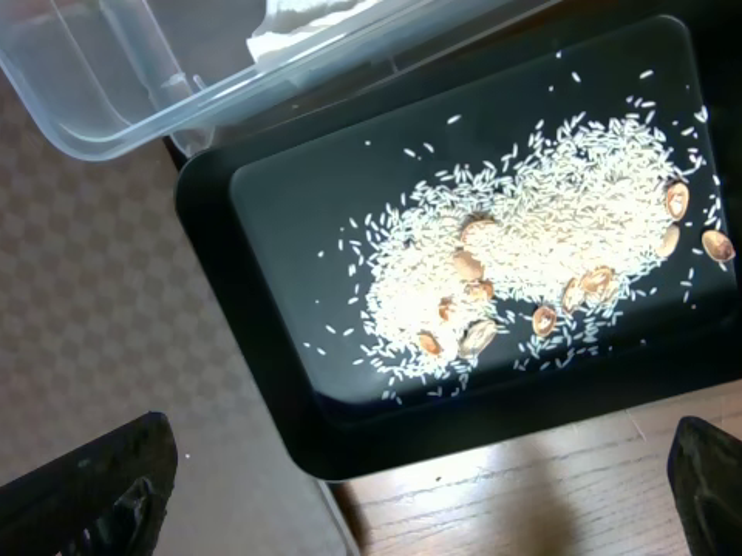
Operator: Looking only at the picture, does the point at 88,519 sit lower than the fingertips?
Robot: yep
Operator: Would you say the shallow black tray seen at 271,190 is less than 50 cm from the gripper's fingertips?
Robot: yep
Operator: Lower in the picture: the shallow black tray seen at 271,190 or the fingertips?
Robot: the fingertips
